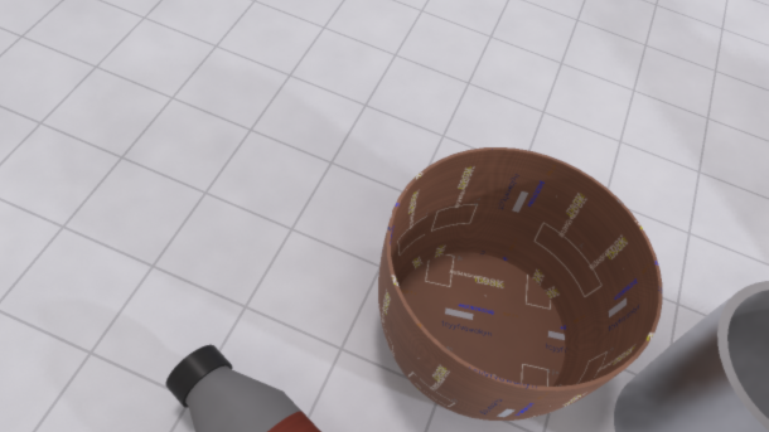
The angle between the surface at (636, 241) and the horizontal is 90°.
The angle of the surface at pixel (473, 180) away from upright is 3°.
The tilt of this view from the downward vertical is 36°.
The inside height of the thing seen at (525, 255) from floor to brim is 81 mm.
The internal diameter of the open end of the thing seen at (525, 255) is 128 mm.
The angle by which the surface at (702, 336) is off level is 89°.
